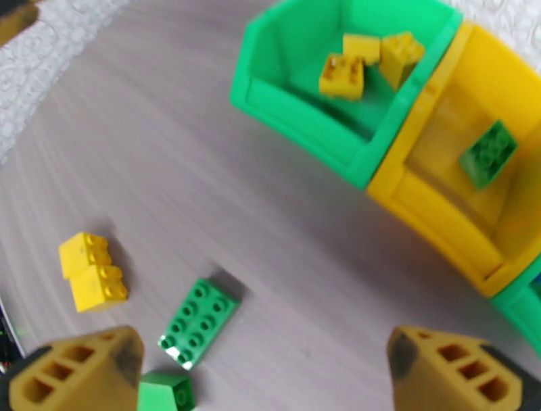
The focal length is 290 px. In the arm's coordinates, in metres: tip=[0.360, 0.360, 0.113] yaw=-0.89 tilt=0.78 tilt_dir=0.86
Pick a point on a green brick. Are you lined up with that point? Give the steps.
Green brick: pixel (485, 159)
Where the gripper would land if it went straight down: (298, 318)
Gap right in the image ≈ 0.156 m
Gap up in the image ≈ 0.104 m
Image right, in the arm's axes = (cos(yaw), sin(yaw)) = (cos(-0.89), sin(-0.89)) = (0.629, -0.777)
Image up, in the arm's axes = (-sin(yaw), cos(yaw)) = (0.777, 0.629)
Move = gap right · image right + gap up · image up = 0.156 · (0.629, -0.777) + 0.104 · (0.777, 0.629) = (0.179, -0.056) m
Goal = tip + move = (0.360, 0.360) + (0.179, -0.056) = (0.539, 0.304) m
Distance to move = √(0.179² + (-0.056)²) = 0.188 m
Lined up (within 0.02 m)? 0.188 ≥ 0.02, so no
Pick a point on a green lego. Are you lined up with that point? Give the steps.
Green lego: pixel (207, 307)
Where the gripper would land if it went straight down: (298, 318)
Gap right in the image ≈ -0.059 m
Gap up in the image ≈ 0.008 m
Image right, in the arm's axes = (cos(yaw), sin(yaw)) = (cos(-0.89), sin(-0.89)) = (0.629, -0.777)
Image up, in the arm's axes = (-sin(yaw), cos(yaw)) = (0.777, 0.629)
Move = gap right · image right + gap up · image up = -0.059 · (0.629, -0.777) + 0.008 · (0.777, 0.629) = (-0.031, 0.051) m
Goal = tip + move = (0.360, 0.360) + (-0.031, 0.051) = (0.329, 0.411) m
Distance to move = √((-0.031)² + 0.051²) = 0.060 m
Lined up (within 0.02 m)? 0.060 ≥ 0.02, so no
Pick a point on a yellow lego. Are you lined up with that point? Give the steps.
Yellow lego: pixel (402, 52)
Where the gripper would land if it went straight down: (298, 318)
Gap right in the image ≈ 0.098 m
Gap up in the image ≈ 0.191 m
Image right, in the arm's axes = (cos(yaw), sin(yaw)) = (cos(-0.89), sin(-0.89)) = (0.629, -0.777)
Image up, in the arm's axes = (-sin(yaw), cos(yaw)) = (0.777, 0.629)
Move = gap right · image right + gap up · image up = 0.098 · (0.629, -0.777) + 0.191 · (0.777, 0.629) = (0.210, 0.044) m
Goal = tip + move = (0.360, 0.360) + (0.210, 0.044) = (0.570, 0.404) m
Distance to move = √(0.210² + 0.044²) = 0.215 m
Lined up (within 0.02 m)? 0.215 ≥ 0.02, so no
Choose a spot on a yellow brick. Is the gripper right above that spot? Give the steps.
Yellow brick: pixel (85, 249)
Where the gripper would land if it went straight down: (298, 318)
Gap right in the image ≈ -0.167 m
Gap up in the image ≈ 0.044 m
Image right, in the arm's axes = (cos(yaw), sin(yaw)) = (cos(-0.89), sin(-0.89)) = (0.629, -0.777)
Image up, in the arm's axes = (-sin(yaw), cos(yaw)) = (0.777, 0.629)
Move = gap right · image right + gap up · image up = -0.167 · (0.629, -0.777) + 0.044 · (0.777, 0.629) = (-0.071, 0.157) m
Goal = tip + move = (0.360, 0.360) + (-0.071, 0.157) = (0.289, 0.517) m
Distance to move = √((-0.071)² + 0.157²) = 0.172 m
Lined up (within 0.02 m)? 0.172 ≥ 0.02, so no
